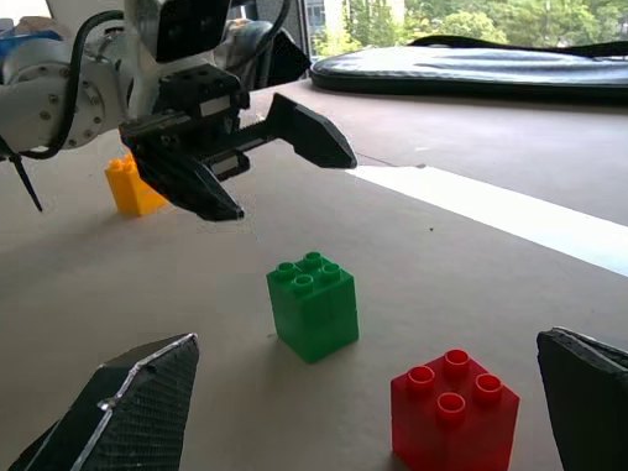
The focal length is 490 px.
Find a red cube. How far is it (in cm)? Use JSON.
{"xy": [454, 411], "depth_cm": 15.1}
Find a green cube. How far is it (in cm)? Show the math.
Position in the image: (312, 292)
Opposite edges: (306, 254), (324, 356)
Span in pixels = √((324 − 306)² + (356 − 254)²) = 104 px
Real span ≈ 5.1 cm
Distance from the camera = focal length × real span / span in pixels = 490 × 5.1 / 104 = 24.0 cm
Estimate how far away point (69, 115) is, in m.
0.306
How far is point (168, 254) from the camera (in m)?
0.350
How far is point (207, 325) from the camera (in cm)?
27.2
